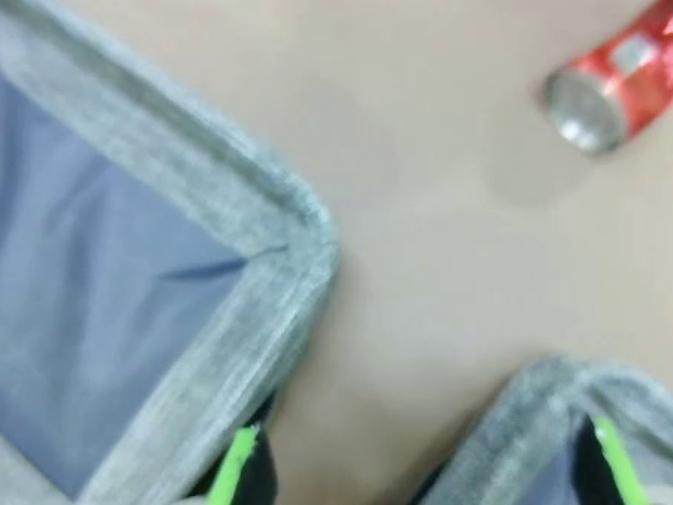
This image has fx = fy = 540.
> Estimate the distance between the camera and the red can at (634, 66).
Roughly 23.0 centimetres.
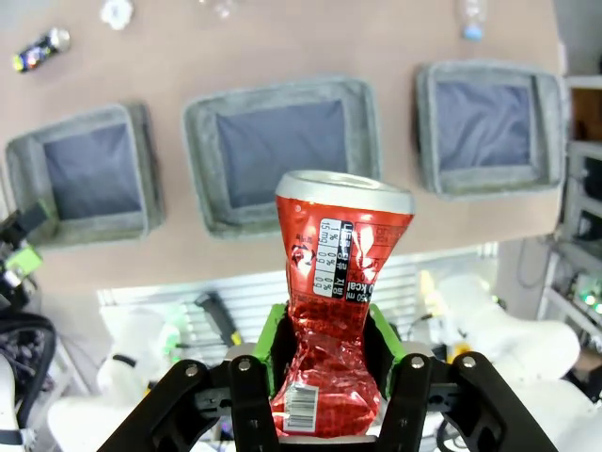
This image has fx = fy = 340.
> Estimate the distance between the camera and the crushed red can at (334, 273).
Roughly 11.4 centimetres.
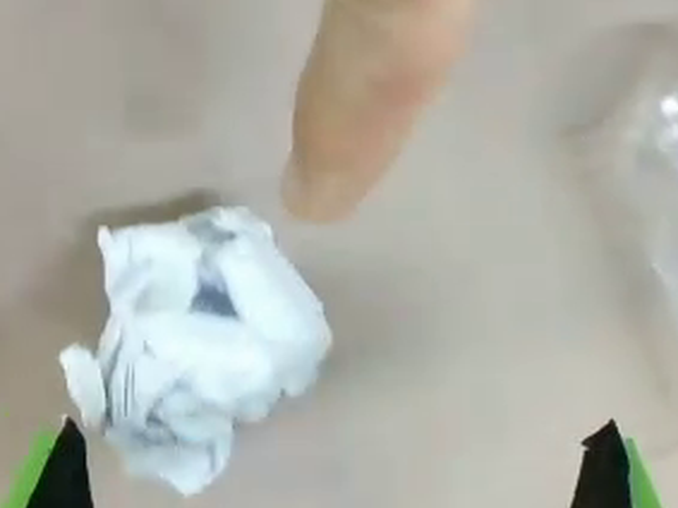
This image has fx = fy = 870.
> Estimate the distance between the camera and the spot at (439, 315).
Roughly 21.3 centimetres.
